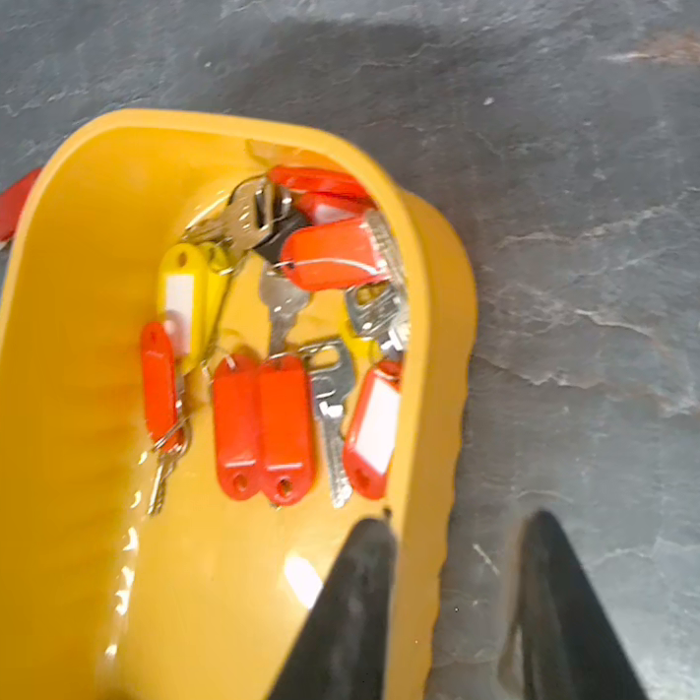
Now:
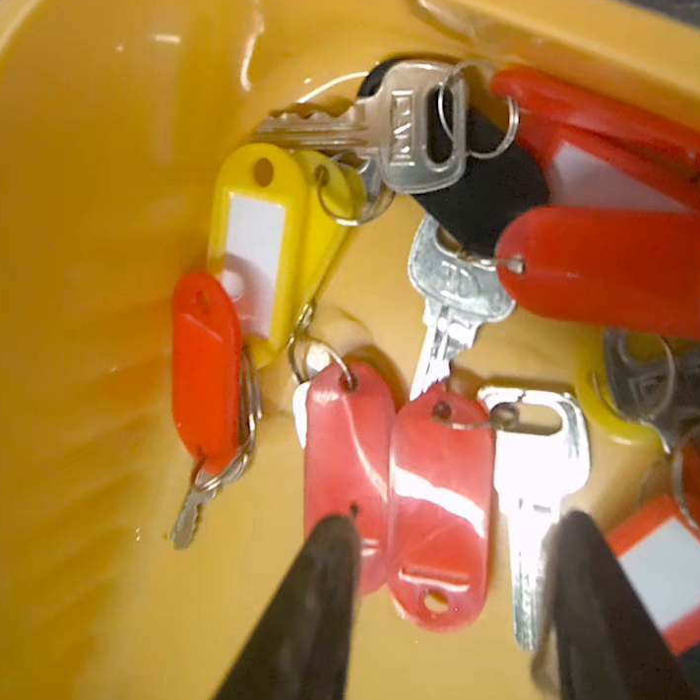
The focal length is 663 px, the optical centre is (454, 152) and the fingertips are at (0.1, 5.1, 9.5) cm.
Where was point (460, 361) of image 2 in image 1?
[287, 339]
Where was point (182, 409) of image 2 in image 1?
[148, 413]
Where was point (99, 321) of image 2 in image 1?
[98, 366]
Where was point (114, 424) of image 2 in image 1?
[108, 431]
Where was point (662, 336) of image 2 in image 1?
[365, 284]
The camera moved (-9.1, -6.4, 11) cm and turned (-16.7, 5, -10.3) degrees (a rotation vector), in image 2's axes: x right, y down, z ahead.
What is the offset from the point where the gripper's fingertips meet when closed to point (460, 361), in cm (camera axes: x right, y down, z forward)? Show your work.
Match in image 1: (287, 339)
Lens distortion: small
With the camera's turn undone = (287, 339) rotated by (16.7, -5, 10.3) degrees = (217, 107)
Shift in y = 107 - 361 = -254 px
Pixels from centre = 107 - 152 = -45 px
Depth = (focal length · move down - pixels from centre · move ahead) / shift = (663 · (-6.4) - (-45) · 11) / (-254) = (-4243.2 - (-495)) / (-254) = -3748.2 / (-254) = 14.8 cm
Right of the camera ≈ 0.1 cm
Down from the camera ≈ 4.3 cm
From the fingertips = (right, down, depth) - fingertips = (0.1, 4.3, 14.8) - (0.1, 5.1, 9.5) = (0.0, -0.8, 5.3) cm
Between the fingers? no
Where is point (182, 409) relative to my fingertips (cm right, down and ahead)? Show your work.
Match in image 1: (148, 413)
Lens distortion: small
With the camera's turn undone = (148, 413) rotated by (16.7, -5, 10.3) degrees = (70, 153)
Shift in y = 153 - 409 = -256 px
Pixels from centre = 153 - 152 = 1 px
Depth = (focal length · move down - pixels from centre · move ahead) / shift = (663 · (-6.4) - 1 · 11) / (-256) = (-4243.2 - 11) / (-256) = -4254.2 / (-256) = 16.6 cm
Right of the camera ≈ -6.8 cm
Down from the camera ≈ 6.0 cm
From the fingertips = (right, down, depth) - fingertips = (-6.8, 6.0, 16.6) - (0.1, 5.1, 9.5) = (-6.9, 0.9, 7.1) cm
Between the fingers? no
